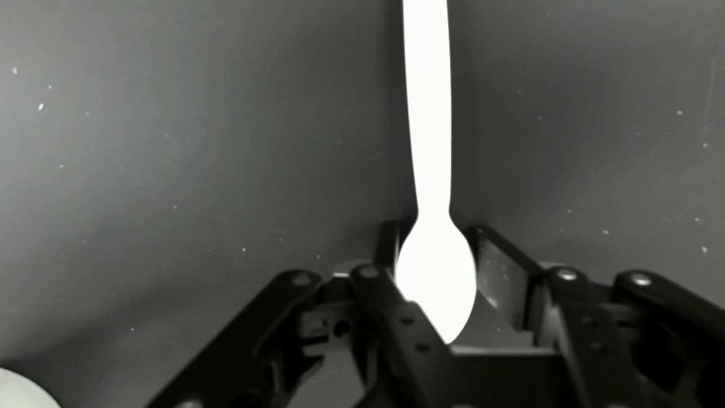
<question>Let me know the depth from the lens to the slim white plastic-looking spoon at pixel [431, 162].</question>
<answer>The camera's distance to the slim white plastic-looking spoon at pixel [431, 162] comes out to 0.153 metres.</answer>
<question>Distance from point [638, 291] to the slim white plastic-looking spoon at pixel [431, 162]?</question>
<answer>The slim white plastic-looking spoon at pixel [431, 162] and point [638, 291] sit about 0.070 metres from each other.</answer>
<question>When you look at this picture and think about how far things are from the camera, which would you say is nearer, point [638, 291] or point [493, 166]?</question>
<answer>Out of point [638, 291] and point [493, 166], closest to the camera is point [638, 291].</answer>
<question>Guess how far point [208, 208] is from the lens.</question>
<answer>Point [208, 208] lies at roughly 0.167 metres from the camera.</answer>
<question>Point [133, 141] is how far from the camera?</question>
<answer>Relative to the camera, point [133, 141] sits at a depth of 0.158 metres.</answer>
